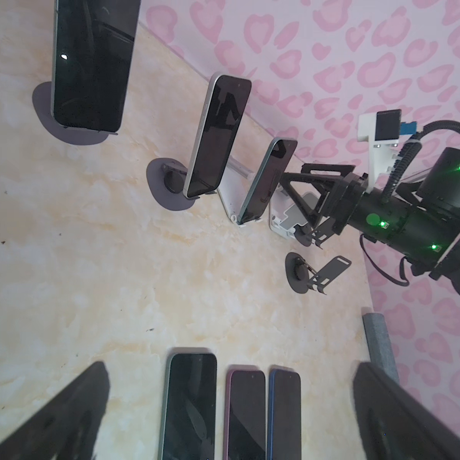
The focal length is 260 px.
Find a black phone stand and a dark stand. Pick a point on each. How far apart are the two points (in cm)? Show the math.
Black phone stand: at (164, 171), depth ≈ 39.2 cm
Dark stand: at (297, 272), depth ≈ 54.2 cm
Difference across the image ≈ 29.3 cm
Depth difference = 54.2 − 39.2 = 15.0 cm
Total distance = √(difference across the image² + depth difference²) = √(29.3² + 15.0²) = 32.9 cm
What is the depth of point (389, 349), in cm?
65.6
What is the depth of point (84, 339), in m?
0.261
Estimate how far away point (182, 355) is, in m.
0.315
